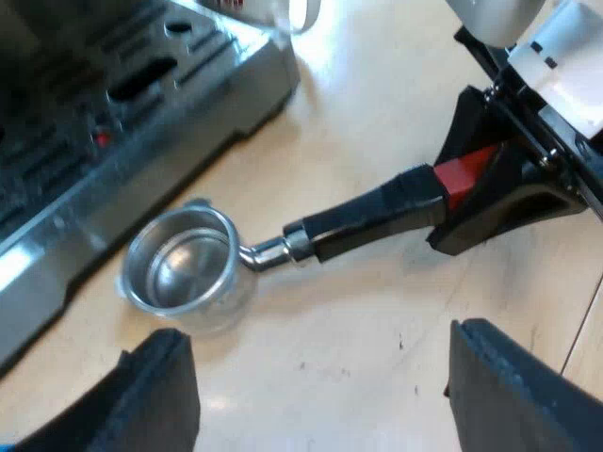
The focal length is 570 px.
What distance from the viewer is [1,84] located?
0.359 metres

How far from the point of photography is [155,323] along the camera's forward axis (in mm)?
323

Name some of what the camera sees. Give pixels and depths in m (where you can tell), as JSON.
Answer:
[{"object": "pale wooden table", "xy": [377, 85], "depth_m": 0.466}, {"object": "metal holder", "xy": [184, 268], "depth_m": 0.330}, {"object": "white mug", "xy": [296, 11]}]

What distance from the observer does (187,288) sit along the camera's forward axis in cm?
32.4

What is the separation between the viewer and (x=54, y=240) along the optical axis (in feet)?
0.961

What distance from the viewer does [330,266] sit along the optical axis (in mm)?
354

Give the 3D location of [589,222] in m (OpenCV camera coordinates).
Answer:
(0.188, -0.012, 0.386)

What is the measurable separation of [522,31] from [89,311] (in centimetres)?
26.1

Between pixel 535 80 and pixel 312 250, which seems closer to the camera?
pixel 535 80

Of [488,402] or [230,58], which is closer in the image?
[488,402]

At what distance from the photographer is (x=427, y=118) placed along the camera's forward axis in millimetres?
444

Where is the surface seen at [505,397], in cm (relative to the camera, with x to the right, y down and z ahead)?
(3.1, 2.5, 9.1)

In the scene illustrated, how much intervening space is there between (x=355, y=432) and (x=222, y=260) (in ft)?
0.388

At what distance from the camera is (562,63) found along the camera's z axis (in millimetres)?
236

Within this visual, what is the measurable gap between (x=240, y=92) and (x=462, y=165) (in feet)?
0.547

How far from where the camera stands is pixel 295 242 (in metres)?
0.285

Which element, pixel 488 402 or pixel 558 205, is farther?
pixel 558 205

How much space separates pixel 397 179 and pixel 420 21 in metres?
0.297
